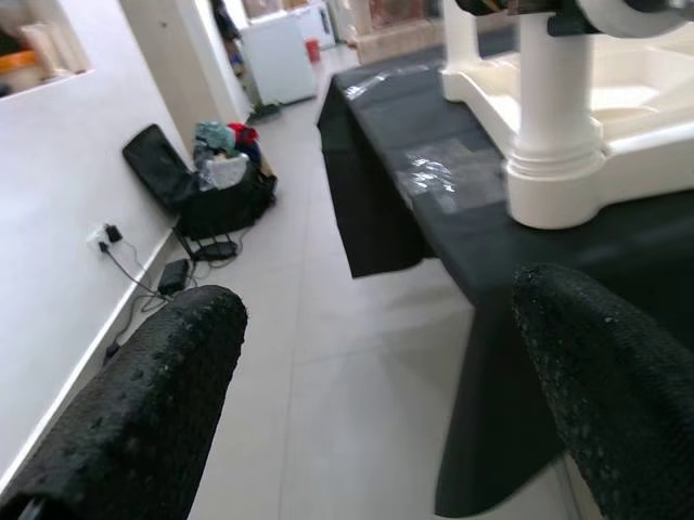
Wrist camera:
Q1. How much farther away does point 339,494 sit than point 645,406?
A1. Approx. 32.6 in.

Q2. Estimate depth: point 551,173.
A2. Approx. 10.2 in.

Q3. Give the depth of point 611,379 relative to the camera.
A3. Approx. 2.7 in.

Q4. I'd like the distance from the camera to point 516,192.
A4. Approx. 10.8 in.

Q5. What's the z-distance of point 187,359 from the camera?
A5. Approx. 2.8 in.

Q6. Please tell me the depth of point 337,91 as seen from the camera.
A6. Approx. 33.8 in.

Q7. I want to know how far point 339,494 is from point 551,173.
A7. Approx. 32.7 in.

